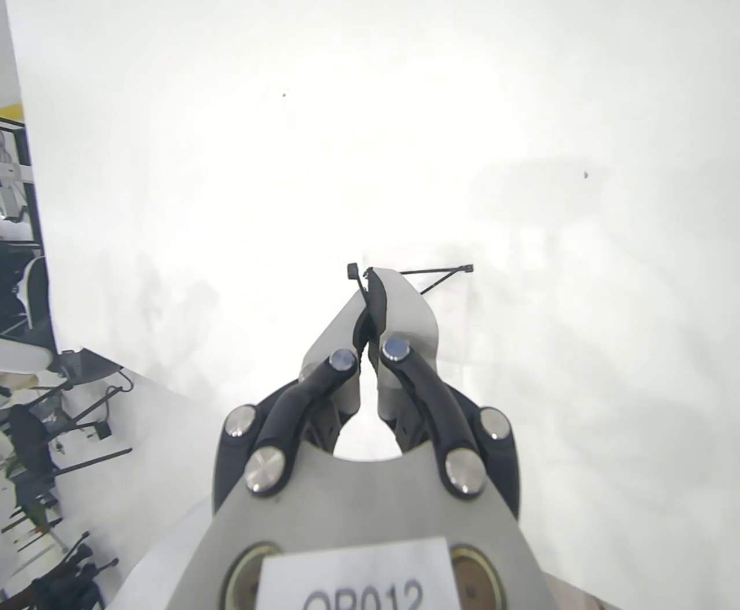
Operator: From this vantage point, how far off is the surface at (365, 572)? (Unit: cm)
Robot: 4.5 centimeters.
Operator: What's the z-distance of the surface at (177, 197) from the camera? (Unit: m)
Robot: 0.301 meters.
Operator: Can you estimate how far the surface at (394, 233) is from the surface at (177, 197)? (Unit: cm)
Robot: 27.4 centimeters.
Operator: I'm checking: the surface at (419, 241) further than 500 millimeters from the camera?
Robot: No.
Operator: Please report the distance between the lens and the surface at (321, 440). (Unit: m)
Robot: 0.079 meters.
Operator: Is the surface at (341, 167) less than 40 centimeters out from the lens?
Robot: Yes.
